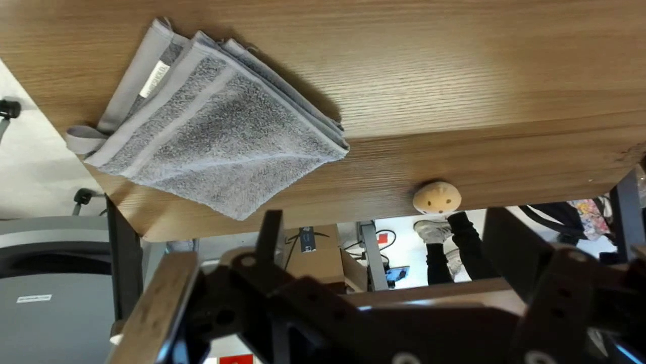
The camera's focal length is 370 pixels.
Comparing how far point <139, 47> and the folded gray towel at <227, 131> are from the camera, the farther is the folded gray towel at <227, 131>.
Seen from the camera, point <453, 126> lies at a depth of 358 millimetres.
The z-distance from the camera to the brown tabletop at <429, 66> is 301 millimetres.
Along the camera's viewing axis, point <361, 303> is 367 millimetres out.
Point <392, 24> is at a depth of 269 millimetres.
